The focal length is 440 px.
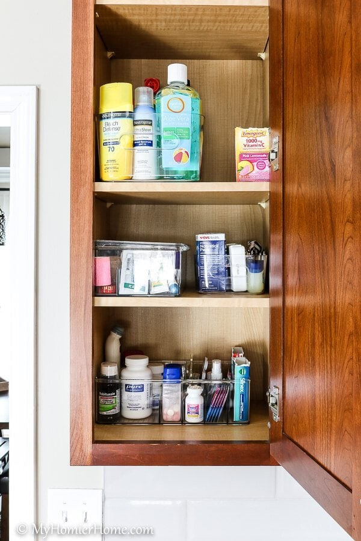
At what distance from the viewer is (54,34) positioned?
0.98m

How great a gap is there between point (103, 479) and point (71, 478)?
72 mm

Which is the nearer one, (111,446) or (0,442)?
(111,446)

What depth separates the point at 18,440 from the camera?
37.9 inches

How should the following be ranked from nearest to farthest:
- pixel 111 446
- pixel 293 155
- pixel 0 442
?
1. pixel 293 155
2. pixel 111 446
3. pixel 0 442

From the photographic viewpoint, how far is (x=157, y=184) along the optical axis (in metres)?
0.82

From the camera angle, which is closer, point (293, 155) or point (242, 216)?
point (293, 155)

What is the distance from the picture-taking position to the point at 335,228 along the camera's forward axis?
53cm

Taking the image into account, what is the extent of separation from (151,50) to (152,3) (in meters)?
0.19

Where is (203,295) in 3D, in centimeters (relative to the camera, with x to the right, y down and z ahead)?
(5, 5, 88)

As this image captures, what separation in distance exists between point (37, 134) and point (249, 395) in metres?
0.77

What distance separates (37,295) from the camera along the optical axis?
38.5 inches

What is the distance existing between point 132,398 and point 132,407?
0.02 m

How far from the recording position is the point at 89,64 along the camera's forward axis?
2.62ft

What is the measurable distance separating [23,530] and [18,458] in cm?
16

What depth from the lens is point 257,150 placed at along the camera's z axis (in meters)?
0.85

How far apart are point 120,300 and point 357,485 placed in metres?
0.49

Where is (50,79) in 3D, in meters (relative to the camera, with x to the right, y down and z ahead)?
(-0.29, -0.43, 0.98)

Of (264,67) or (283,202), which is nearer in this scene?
(283,202)

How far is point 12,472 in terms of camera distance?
97cm

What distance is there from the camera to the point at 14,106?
0.97m

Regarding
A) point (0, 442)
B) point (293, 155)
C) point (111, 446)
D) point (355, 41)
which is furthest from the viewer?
point (0, 442)

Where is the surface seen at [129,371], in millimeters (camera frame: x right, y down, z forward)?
(-106, 210, 908)
